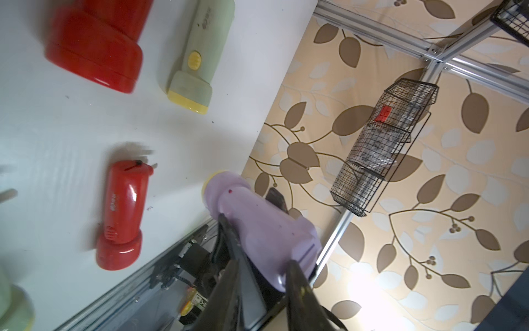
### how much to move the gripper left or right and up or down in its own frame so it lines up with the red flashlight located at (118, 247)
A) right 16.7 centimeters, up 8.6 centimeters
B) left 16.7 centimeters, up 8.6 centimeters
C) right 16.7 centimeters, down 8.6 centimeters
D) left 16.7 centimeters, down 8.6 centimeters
D

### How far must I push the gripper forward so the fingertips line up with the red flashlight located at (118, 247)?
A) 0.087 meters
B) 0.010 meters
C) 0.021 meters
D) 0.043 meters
A

